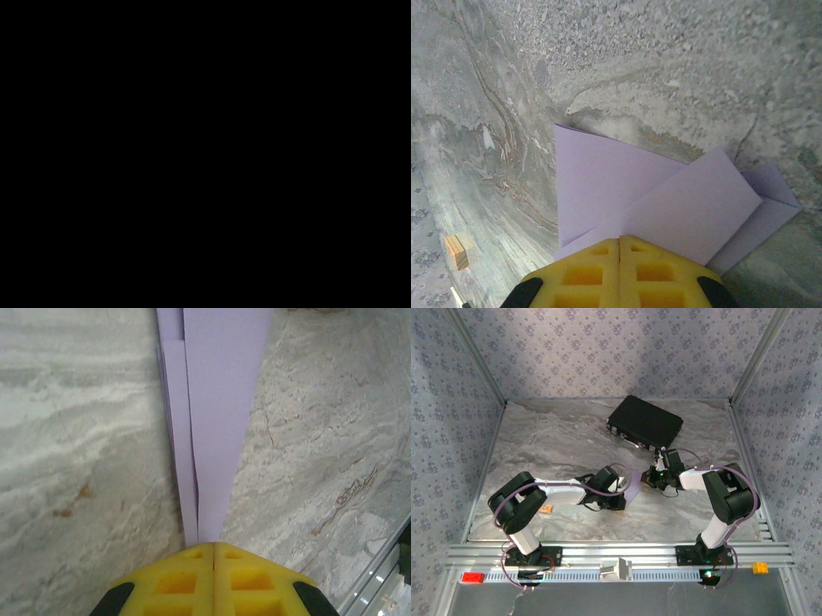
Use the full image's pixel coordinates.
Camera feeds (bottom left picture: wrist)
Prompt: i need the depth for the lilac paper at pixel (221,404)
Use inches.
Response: The camera is 3.5 in from the lilac paper at pixel (221,404).

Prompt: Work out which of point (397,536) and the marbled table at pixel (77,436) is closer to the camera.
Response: Looks like the marbled table at pixel (77,436).

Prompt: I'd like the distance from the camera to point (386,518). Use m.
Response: Maybe 0.207 m.

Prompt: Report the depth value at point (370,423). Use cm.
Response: Point (370,423) sits about 15.8 cm away.

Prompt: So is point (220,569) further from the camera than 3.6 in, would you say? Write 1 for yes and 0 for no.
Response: 0

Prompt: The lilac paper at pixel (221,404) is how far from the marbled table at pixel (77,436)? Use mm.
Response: It comes to 47 mm.

